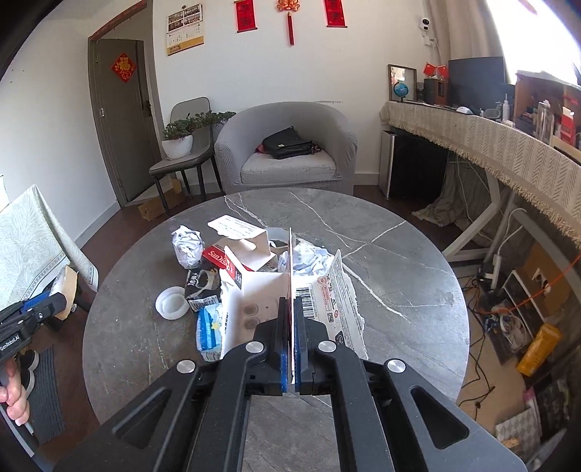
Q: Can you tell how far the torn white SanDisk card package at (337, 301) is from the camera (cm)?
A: 13.1 cm.
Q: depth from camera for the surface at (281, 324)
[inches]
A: 3.7 in.
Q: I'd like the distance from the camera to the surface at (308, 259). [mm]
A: 217 mm.
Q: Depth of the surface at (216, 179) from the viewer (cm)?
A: 172.3 cm.
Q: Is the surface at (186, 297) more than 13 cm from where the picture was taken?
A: Yes.
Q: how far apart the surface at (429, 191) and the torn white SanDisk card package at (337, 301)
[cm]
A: 164.2 cm.
